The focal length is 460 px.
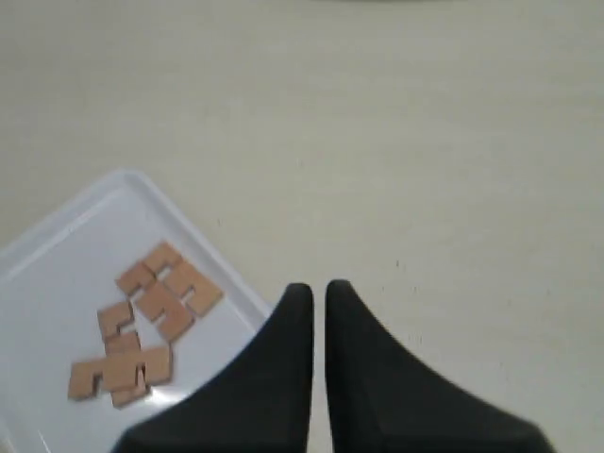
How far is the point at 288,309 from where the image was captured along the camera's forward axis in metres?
0.099

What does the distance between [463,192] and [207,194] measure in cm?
22.7

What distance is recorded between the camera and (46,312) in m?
0.384

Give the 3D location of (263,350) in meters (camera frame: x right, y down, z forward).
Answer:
(-0.007, 0.025, 0.082)

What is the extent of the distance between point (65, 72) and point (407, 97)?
1.250 feet

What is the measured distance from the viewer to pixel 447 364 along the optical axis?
33.0 cm

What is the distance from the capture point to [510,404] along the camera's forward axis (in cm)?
31.3

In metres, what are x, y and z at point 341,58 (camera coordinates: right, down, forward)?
(0.043, -0.159, 0.497)

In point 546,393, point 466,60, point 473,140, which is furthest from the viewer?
point 466,60

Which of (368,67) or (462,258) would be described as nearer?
(462,258)

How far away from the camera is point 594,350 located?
32.5 centimetres

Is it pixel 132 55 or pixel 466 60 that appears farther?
pixel 132 55

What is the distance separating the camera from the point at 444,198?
1.310 ft

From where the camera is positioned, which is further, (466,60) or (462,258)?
(466,60)

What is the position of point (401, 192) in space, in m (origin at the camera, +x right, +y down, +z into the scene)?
(0.088, -0.014, 0.407)

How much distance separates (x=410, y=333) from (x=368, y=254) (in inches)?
2.76

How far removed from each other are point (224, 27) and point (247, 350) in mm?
524

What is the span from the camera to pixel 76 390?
344mm

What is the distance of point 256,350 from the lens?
0.083m

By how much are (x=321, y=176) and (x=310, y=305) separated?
12.93 inches

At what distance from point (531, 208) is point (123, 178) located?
36.4cm

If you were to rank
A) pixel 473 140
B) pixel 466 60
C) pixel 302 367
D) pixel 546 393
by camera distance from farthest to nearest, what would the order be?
pixel 466 60, pixel 473 140, pixel 546 393, pixel 302 367

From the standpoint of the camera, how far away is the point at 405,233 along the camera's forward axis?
0.387 meters
